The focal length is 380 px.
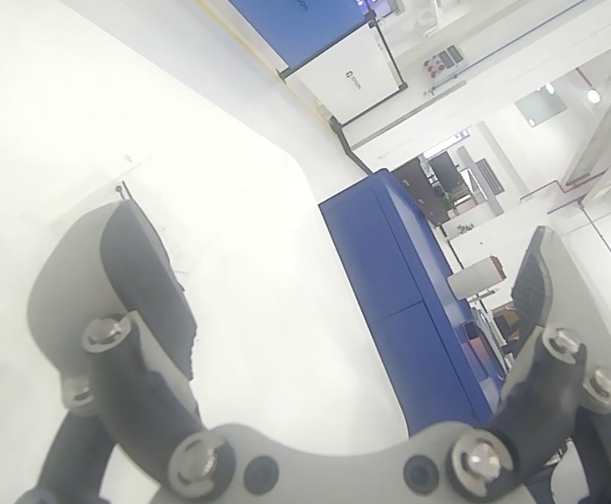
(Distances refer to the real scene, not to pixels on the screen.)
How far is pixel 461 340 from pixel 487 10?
4.841 meters

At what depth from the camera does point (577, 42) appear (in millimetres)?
3706

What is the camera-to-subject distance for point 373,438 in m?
0.563

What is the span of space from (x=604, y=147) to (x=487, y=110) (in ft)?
10.774

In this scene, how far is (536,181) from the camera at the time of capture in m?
6.350

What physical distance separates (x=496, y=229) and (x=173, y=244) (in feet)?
23.846

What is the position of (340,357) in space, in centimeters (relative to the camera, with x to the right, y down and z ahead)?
(5.4, 15.8, 58.8)

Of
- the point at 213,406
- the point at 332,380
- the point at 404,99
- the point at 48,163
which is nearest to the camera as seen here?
the point at 48,163

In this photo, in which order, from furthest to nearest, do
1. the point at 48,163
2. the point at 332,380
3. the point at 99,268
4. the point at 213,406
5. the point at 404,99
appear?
the point at 404,99 > the point at 332,380 > the point at 213,406 > the point at 48,163 > the point at 99,268

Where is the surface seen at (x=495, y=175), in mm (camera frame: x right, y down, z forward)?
(3470, -1390, 6520)

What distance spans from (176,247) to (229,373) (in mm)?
131

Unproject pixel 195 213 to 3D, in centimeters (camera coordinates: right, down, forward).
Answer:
(-12.2, -4.4, 43.8)

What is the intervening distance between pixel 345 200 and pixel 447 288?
38.0cm

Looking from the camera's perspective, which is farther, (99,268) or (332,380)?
(332,380)

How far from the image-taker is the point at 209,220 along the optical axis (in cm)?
45.6

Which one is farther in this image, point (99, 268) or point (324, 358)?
point (324, 358)

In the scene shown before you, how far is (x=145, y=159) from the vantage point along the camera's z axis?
1.326ft

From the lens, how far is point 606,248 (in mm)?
5879

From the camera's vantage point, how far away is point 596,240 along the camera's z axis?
5.983 metres

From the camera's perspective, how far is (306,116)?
4.017 meters

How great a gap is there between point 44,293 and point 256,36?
12.943 ft

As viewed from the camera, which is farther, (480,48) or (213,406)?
(480,48)

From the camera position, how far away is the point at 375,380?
66.5 cm
